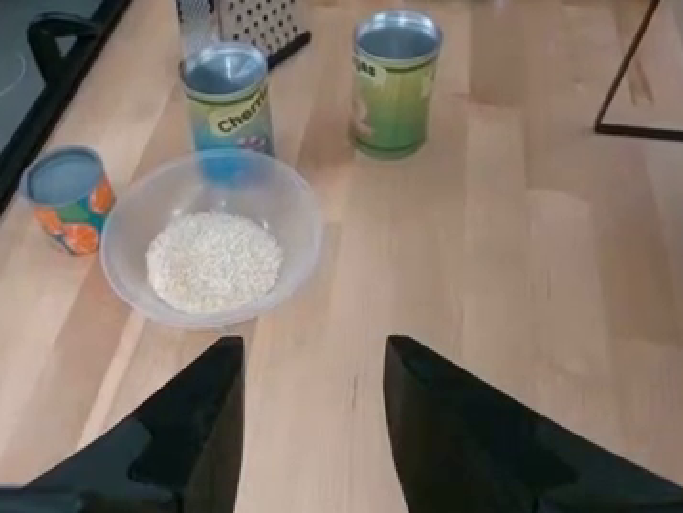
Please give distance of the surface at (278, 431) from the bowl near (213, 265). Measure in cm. About 13.3 cm, straight-line.
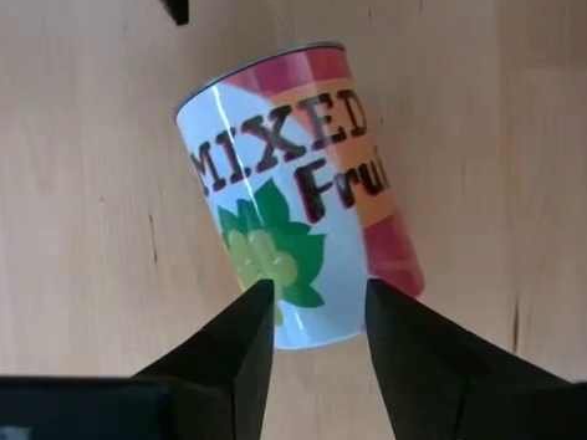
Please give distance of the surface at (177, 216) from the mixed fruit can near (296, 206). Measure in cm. About 7.6 cm, straight-line.
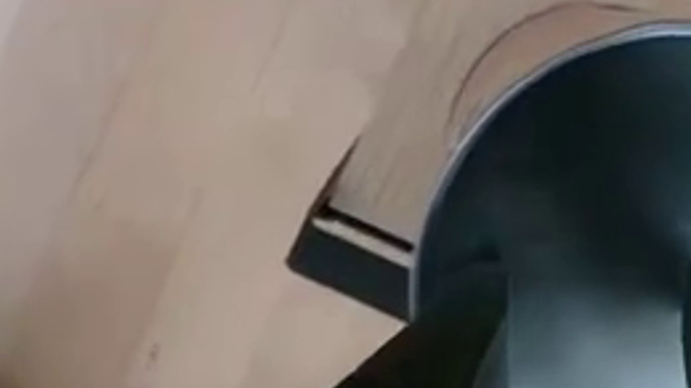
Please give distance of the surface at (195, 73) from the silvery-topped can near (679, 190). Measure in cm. About 26.7 cm, straight-line.
